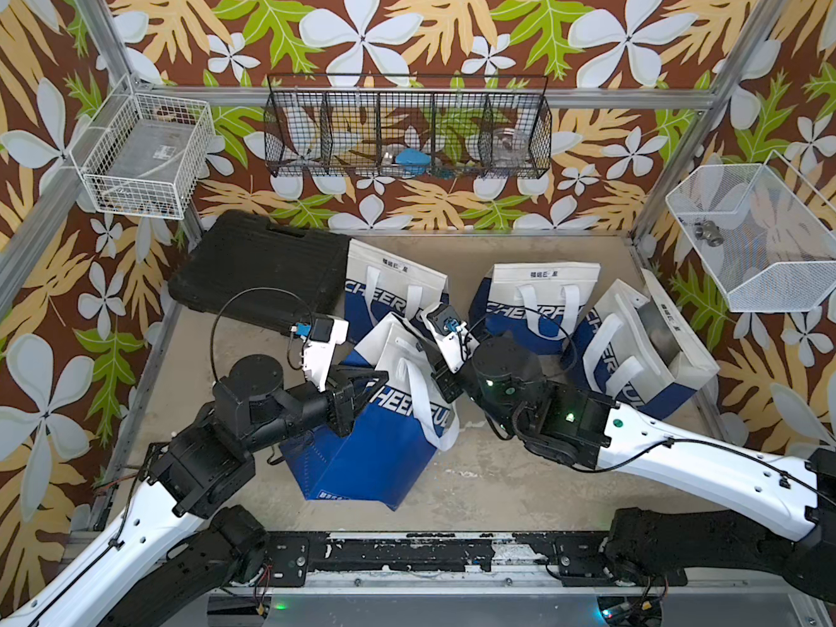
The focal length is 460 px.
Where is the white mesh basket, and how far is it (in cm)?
(766, 243), 83.5 cm
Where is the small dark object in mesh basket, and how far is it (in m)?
(708, 231), 0.865 m
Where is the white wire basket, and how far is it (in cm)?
(139, 152), 87.1 cm
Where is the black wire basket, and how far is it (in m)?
(382, 125), 0.992 m
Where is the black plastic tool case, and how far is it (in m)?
(247, 270), 1.052 m
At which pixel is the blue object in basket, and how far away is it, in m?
(413, 160), 0.964 m
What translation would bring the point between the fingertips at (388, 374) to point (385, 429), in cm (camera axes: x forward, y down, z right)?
1.8, 8.2, -0.4
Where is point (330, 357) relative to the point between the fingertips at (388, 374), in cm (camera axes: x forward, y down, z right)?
-6.7, -3.5, -7.1
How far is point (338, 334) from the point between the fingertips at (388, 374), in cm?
10.8
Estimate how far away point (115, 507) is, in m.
0.82
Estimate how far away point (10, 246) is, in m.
0.64
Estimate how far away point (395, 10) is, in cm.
83.6
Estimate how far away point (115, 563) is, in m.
0.44
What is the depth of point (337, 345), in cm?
57.9
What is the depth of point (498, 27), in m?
0.86
